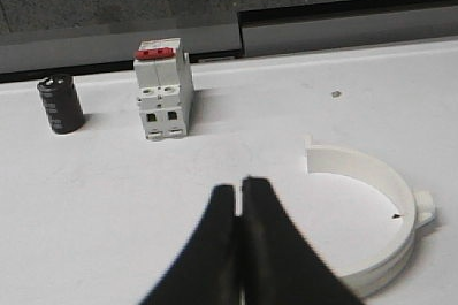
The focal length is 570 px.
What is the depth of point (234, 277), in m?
0.08
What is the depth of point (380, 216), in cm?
37.0
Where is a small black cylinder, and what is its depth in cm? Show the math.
Position in the image: (59, 96)
Endpoints: (52, 75), (71, 132)
Apparent size = √((71 - 52)² + (132 - 75)²) = 60 px
True size ≈ 5.3 cm
Depth = focal length · true size / apparent size = 570 · 5.3 / 60 = 50.4 cm
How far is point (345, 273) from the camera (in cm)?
30.6
